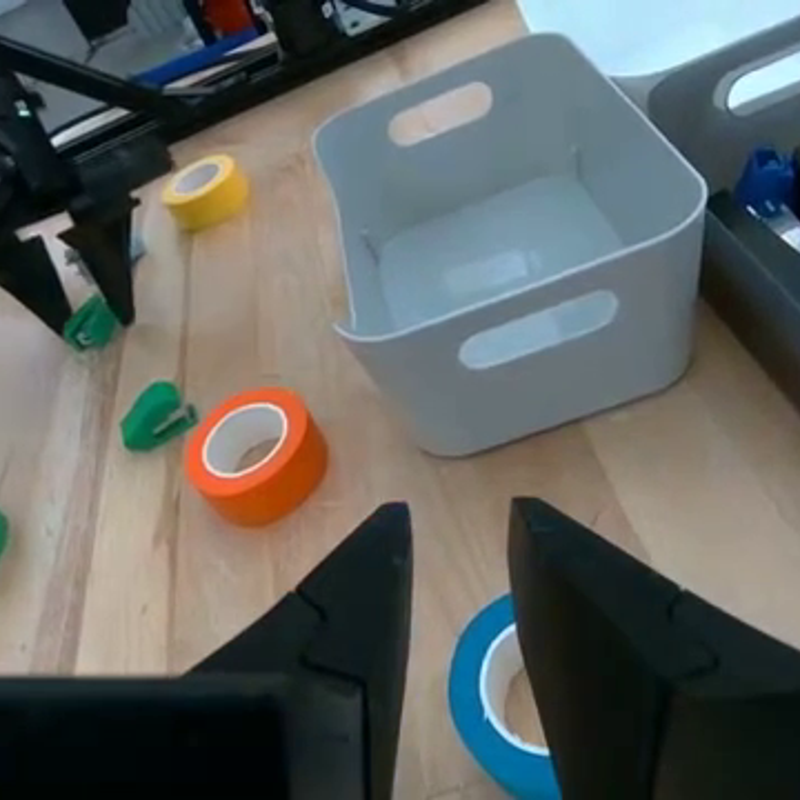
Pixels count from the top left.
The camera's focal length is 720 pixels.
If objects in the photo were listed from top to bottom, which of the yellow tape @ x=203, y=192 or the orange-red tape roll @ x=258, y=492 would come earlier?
the yellow tape
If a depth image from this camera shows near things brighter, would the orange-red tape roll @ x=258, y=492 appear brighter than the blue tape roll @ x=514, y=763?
no
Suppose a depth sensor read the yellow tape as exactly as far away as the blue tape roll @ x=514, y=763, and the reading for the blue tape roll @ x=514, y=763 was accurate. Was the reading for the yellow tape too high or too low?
too low
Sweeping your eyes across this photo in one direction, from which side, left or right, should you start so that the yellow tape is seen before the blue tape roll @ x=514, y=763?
left
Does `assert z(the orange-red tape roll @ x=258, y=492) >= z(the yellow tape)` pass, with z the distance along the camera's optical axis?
no
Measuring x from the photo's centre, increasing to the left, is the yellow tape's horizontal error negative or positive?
positive
